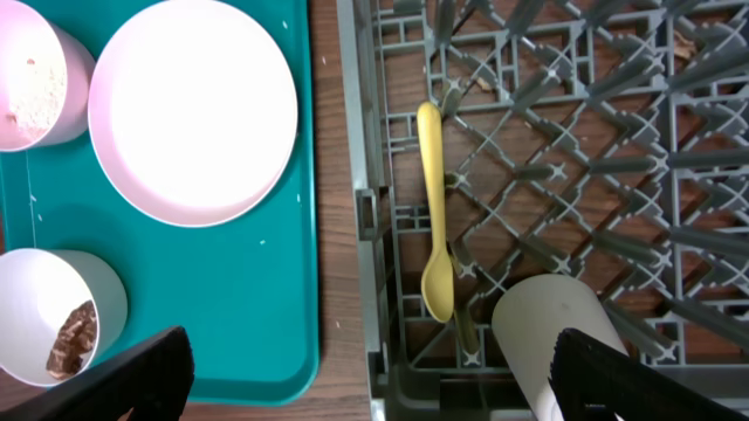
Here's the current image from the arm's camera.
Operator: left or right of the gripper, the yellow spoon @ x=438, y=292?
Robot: Right.
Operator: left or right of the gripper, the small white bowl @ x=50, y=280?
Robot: Left.
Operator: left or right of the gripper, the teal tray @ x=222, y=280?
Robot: Left.
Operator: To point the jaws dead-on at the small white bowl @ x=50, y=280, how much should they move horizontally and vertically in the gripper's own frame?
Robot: 29.7 centimetres to the left; 13.3 centimetres down.
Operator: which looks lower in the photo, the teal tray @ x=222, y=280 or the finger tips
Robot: The finger tips.
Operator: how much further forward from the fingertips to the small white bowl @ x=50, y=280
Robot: ~21.4 centimetres.
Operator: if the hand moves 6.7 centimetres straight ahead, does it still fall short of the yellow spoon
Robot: Yes.
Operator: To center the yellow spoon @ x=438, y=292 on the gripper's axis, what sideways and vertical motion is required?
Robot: 4.7 centimetres to the right; 9.7 centimetres down.
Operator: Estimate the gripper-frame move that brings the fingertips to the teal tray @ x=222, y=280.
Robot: 13.4 centimetres to the left; 12.8 centimetres down; 21.0 centimetres forward.
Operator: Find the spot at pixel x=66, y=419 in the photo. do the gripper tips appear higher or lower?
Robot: Higher.
